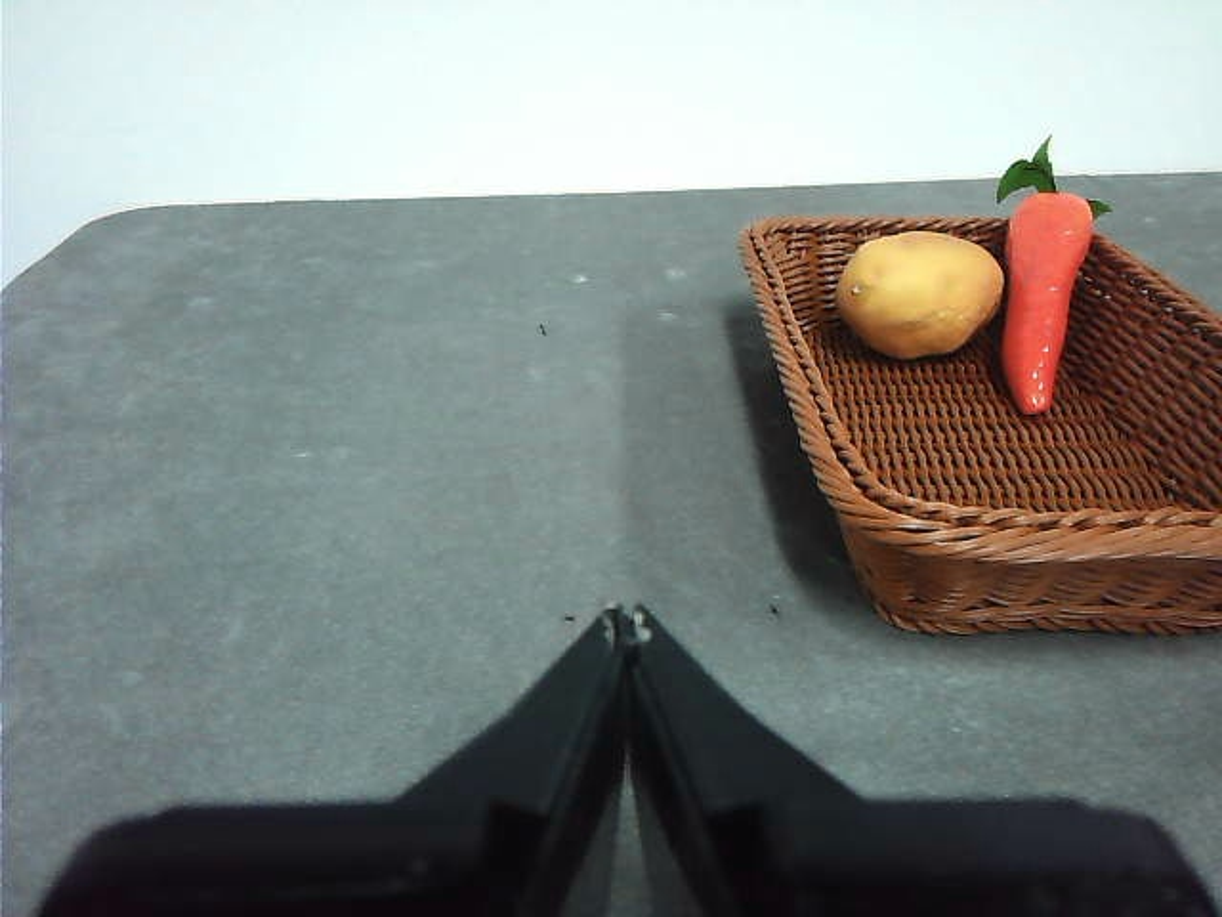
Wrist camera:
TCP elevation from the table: 12 centimeters
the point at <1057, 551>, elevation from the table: 5 centimeters
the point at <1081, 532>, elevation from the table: 6 centimeters
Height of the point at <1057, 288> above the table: 5 centimeters
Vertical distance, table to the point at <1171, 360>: 4 centimeters
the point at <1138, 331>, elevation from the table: 4 centimeters
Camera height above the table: 21 centimeters
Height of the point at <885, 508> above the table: 5 centimeters
